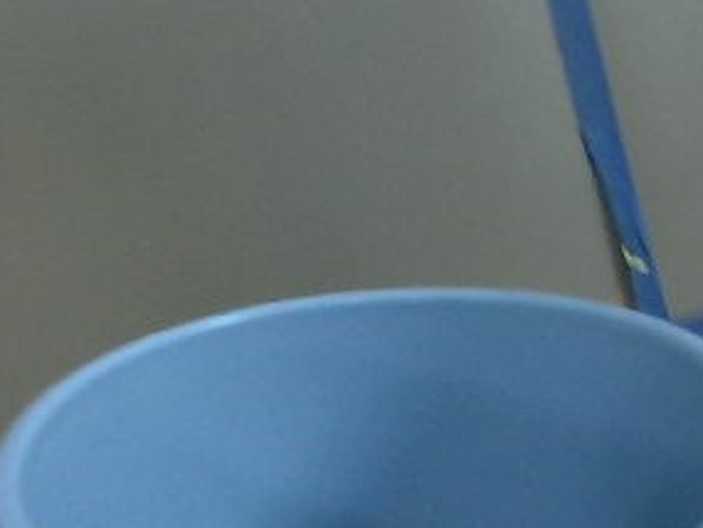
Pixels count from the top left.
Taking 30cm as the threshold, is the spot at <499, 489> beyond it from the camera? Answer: No.
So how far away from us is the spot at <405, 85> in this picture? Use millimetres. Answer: ~258mm.
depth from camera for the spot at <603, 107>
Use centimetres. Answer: ~27.2cm.
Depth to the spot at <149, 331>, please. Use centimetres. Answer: ~24.1cm.
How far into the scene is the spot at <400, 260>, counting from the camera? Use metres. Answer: ~0.258m.
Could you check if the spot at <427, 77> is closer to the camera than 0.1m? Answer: No.
